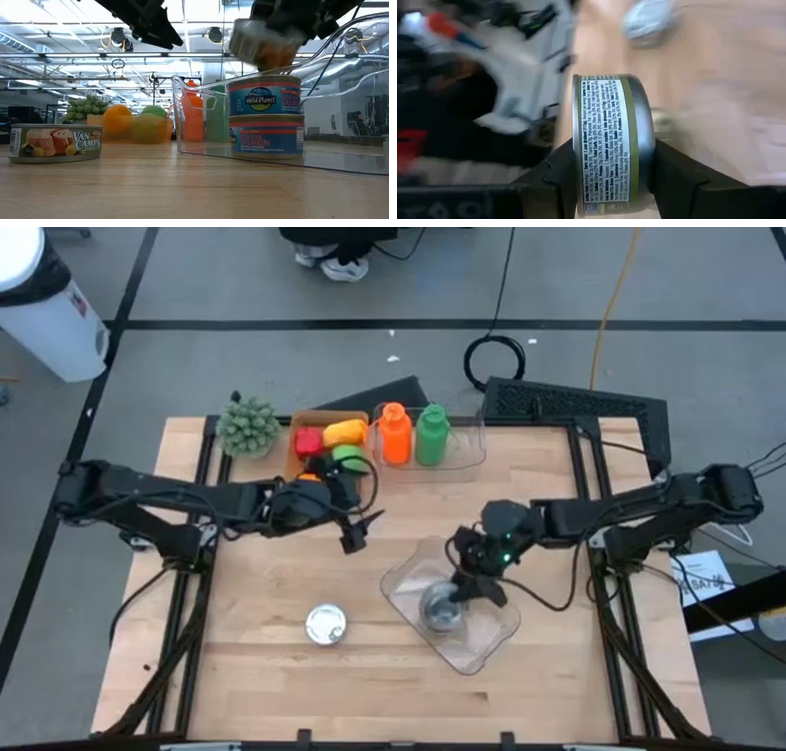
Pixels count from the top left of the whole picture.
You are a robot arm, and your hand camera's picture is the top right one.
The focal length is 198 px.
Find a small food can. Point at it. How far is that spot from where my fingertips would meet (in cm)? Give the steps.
Where the fingertips would meet: at (611, 144), depth ≈ 10.9 cm
Small food can: at (606, 143), depth ≈ 8.3 cm
Ahead = object depth − fingertip depth = 8.3 − 10.9 = -2.6 cm
Right of the fingertips ≈ -0.5 cm
Down from the fingertips ≈ -0.5 cm
Straight-line distance = √(ahead² + right² + down²) = √((-2.6)² + (-0.5)² + (-0.5)²) = 2.7 cm
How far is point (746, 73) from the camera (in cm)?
20.7
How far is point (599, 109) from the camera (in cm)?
8.8
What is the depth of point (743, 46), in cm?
21.9
